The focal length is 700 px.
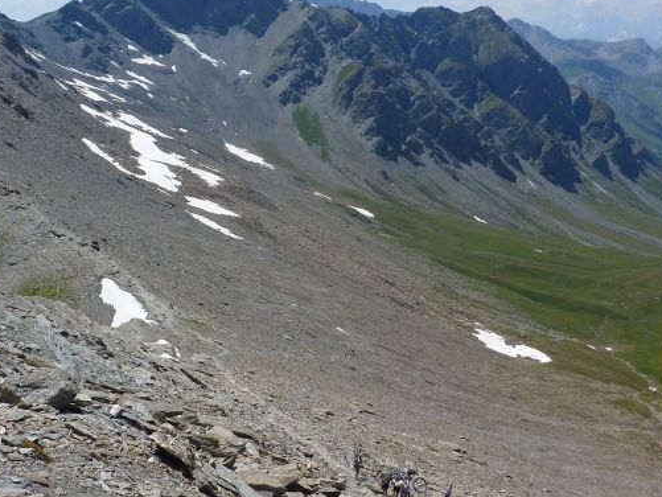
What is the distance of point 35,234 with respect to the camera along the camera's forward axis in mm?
64062

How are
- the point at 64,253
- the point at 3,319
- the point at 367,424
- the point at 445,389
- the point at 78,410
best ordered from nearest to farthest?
the point at 78,410 → the point at 3,319 → the point at 367,424 → the point at 64,253 → the point at 445,389

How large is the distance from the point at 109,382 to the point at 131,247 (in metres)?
44.2

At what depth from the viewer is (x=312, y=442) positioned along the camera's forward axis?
36.4 meters

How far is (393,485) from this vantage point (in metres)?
34.0

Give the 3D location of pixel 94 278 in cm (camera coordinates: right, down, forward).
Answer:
(-1929, 244, 5591)

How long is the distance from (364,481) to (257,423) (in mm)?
6021

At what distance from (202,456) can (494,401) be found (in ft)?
182

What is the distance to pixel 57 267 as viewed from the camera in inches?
2292

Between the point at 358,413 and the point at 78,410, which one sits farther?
the point at 358,413

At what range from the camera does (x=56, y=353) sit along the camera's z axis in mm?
31750

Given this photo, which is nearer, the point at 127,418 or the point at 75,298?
the point at 127,418

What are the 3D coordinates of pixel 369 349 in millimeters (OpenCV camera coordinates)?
(4033, 10817, 74796)

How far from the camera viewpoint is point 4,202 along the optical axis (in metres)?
71.5

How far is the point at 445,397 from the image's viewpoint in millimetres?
69431

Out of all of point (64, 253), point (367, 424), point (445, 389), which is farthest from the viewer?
point (445, 389)

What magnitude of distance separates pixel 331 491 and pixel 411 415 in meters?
28.6

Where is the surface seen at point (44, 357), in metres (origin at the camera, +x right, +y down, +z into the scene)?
(-12.67, 4.82, 30.24)

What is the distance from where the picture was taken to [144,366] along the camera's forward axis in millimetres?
37215

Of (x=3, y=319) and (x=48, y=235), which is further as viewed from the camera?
(x=48, y=235)

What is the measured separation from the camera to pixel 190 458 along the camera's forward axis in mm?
24532

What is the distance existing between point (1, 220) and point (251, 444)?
48.3m

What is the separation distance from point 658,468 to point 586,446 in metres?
7.72
